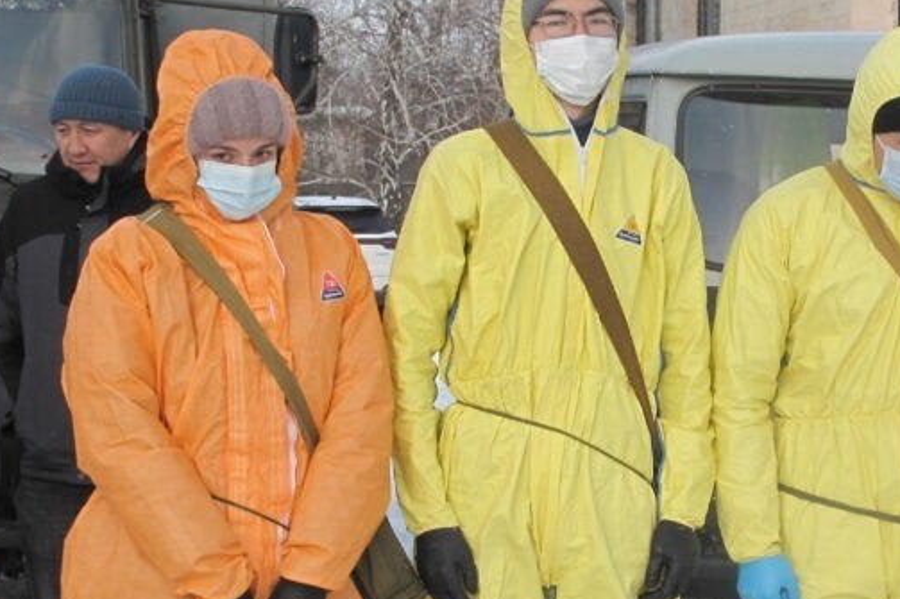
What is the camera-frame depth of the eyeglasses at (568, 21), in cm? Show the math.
Edge pixels: (529, 26), (618, 25)
Real span parallel to the image plane ≈ 16.4 cm
Span in the image = √((618 − 529)² + (26 − 25)²) = 89 px
Focal length ≈ 2280 px
Depth = focal length × real span ÷ span in the image = 2280 × 16.4 ÷ 89 = 420.1 cm
